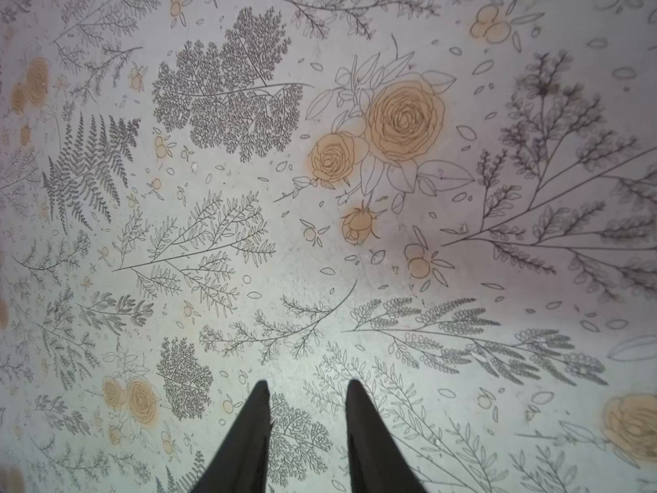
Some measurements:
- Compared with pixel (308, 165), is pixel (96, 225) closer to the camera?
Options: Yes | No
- No
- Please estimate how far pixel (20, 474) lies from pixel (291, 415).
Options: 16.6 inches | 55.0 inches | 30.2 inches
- 16.6 inches
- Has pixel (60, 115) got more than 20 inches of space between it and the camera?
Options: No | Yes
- No
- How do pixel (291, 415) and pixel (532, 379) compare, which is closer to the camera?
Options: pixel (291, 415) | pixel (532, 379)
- pixel (532, 379)
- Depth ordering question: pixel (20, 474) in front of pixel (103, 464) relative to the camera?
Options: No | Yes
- No
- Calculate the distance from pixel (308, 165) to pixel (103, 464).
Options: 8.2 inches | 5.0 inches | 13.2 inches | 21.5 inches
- 13.2 inches
